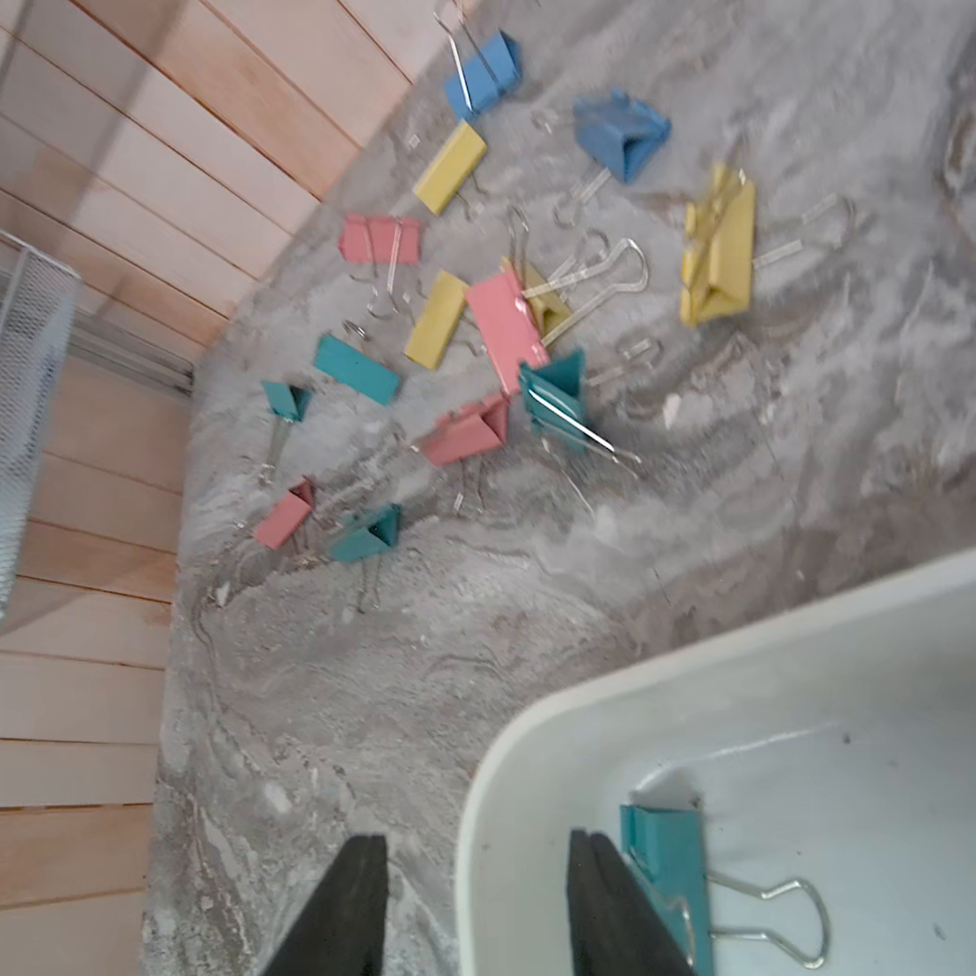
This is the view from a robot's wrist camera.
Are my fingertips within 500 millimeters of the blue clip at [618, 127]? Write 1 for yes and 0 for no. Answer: 1
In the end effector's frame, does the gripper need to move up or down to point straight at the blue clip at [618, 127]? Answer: up
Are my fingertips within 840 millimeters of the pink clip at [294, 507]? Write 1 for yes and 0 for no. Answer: 1
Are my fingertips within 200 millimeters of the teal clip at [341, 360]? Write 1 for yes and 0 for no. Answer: 0
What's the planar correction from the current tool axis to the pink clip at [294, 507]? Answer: left by 139 millimeters / down by 94 millimeters
